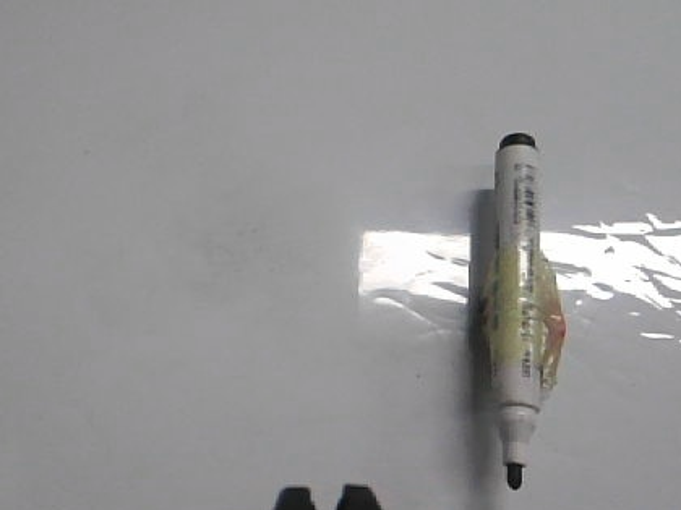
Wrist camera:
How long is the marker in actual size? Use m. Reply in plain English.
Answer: The longest measurement of the marker is around 0.126 m.
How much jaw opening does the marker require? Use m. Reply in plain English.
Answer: The physical width of the marker comes out to 0.016 m.
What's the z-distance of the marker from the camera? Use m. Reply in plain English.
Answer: Relative to the camera, the marker sits at a depth of 0.262 m.
